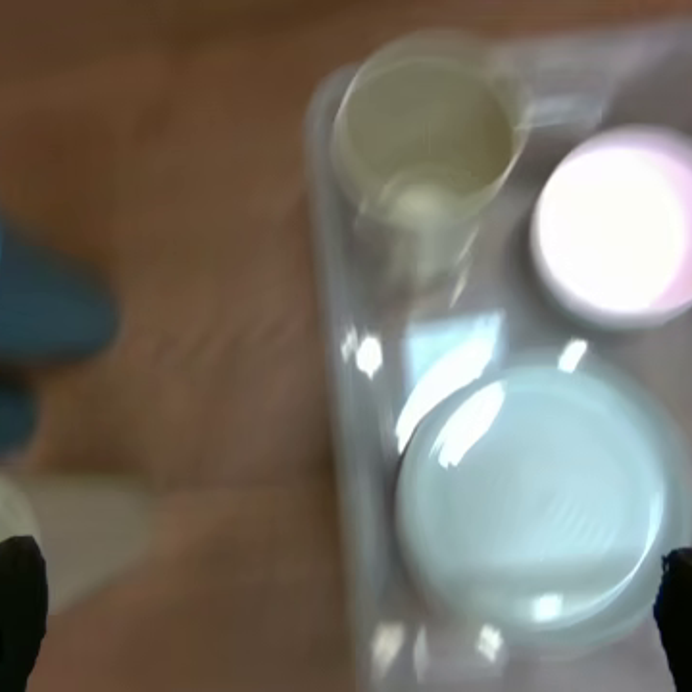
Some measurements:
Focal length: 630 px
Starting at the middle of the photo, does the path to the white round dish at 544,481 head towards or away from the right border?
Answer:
towards
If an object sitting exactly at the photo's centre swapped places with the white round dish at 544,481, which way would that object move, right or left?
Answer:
right
